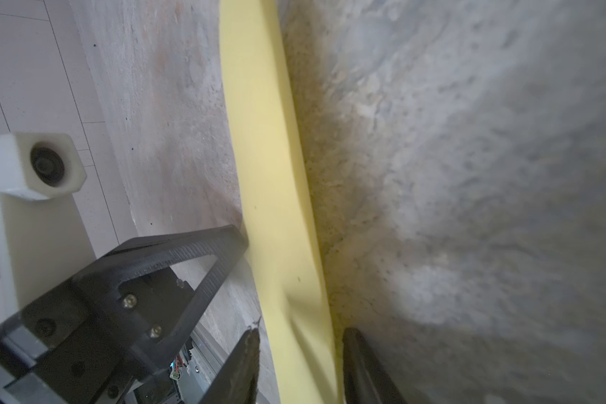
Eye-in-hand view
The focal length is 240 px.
If I wanted my jaws lined up with the yellow paper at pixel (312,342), how far would I slide sideways in centimetres? -> Right 0.5 cm.
To aim straight at the yellow paper, how far up or down in the tool frame should the gripper travel in centimetres? -> Down 0.9 cm.
